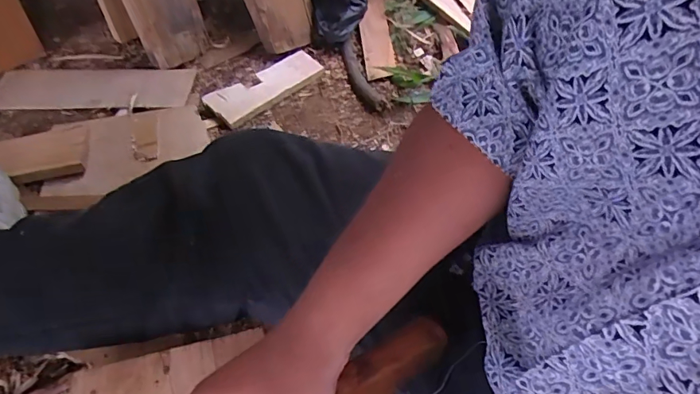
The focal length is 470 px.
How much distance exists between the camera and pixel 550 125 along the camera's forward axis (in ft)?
0.867

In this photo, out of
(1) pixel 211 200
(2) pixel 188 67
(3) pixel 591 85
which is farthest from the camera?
(2) pixel 188 67

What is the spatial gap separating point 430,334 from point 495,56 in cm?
19.2

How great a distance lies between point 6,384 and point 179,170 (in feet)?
1.329

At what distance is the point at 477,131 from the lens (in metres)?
0.313

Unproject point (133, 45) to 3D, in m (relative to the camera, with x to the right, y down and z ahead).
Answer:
(-0.467, -0.326, 1.011)

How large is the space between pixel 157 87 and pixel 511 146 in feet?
2.580

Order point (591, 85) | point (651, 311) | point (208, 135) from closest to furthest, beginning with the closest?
point (651, 311)
point (591, 85)
point (208, 135)

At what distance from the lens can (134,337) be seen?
1.754 feet

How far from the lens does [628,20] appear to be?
20.8 cm

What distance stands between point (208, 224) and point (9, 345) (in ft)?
0.855

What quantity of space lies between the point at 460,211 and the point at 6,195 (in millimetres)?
717

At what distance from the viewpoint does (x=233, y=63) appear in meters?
0.974

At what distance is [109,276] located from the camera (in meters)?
0.533

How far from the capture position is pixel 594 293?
25.0 centimetres

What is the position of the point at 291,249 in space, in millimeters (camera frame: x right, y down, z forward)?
(-55, 49, 439)

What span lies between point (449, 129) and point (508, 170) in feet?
0.164

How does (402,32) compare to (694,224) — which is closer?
(694,224)

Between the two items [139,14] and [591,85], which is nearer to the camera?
[591,85]

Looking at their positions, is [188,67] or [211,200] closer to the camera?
[211,200]

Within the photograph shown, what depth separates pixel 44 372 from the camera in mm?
635

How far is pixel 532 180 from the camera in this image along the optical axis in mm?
296

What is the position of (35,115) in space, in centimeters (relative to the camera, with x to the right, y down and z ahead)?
(-60.7, -15.7, 90.6)
